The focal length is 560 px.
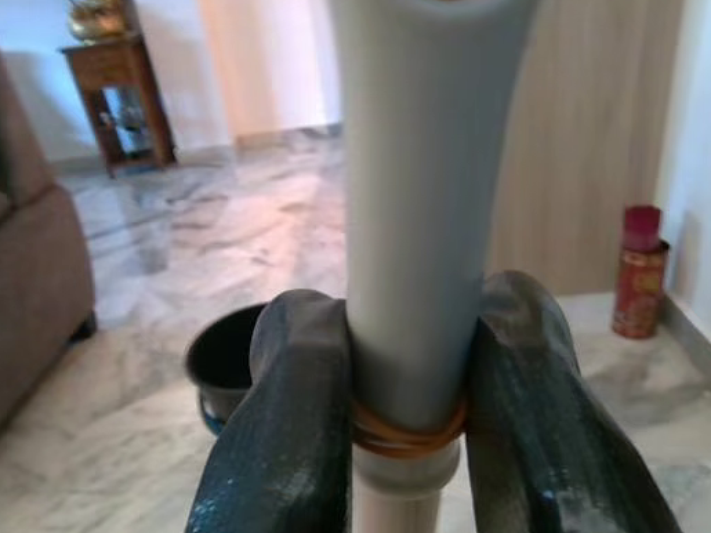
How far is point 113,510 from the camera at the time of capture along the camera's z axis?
3.515 feet

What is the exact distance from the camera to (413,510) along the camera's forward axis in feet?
0.339

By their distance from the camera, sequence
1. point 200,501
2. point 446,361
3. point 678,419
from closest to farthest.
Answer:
point 200,501, point 446,361, point 678,419

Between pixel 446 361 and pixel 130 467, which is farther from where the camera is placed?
pixel 130 467

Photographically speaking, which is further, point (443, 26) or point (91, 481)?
point (91, 481)

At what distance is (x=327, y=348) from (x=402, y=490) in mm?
37

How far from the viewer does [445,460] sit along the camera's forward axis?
0.303ft

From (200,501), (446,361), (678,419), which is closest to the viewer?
(200,501)

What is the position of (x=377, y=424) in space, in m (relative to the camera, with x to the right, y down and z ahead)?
(0.003, 0.025, 0.088)

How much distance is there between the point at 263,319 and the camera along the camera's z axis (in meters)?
0.094

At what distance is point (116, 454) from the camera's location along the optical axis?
1.201 meters

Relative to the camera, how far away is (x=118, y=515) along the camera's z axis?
1057 mm

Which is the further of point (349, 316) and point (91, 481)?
point (91, 481)

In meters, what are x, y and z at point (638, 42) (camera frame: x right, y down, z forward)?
(0.579, -0.459, 1.154)

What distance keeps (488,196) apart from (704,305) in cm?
129.7

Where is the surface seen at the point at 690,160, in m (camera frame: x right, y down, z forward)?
(0.700, -0.220, 1.167)

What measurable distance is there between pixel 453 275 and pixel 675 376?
1.287 meters

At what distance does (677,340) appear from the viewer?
1.239m

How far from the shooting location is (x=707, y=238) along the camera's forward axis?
1127 millimetres

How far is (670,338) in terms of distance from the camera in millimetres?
1258

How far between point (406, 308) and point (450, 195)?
17 millimetres

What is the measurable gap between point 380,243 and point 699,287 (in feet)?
4.302

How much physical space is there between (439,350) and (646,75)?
1.325 m
